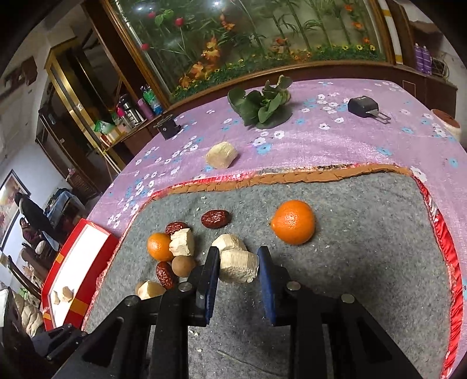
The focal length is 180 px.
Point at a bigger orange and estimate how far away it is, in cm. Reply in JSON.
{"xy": [293, 222], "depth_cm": 12.5}
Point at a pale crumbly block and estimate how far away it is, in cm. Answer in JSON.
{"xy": [238, 267], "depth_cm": 10.5}
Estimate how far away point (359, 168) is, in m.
0.15
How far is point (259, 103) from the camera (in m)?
0.31
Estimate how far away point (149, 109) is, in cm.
128.1
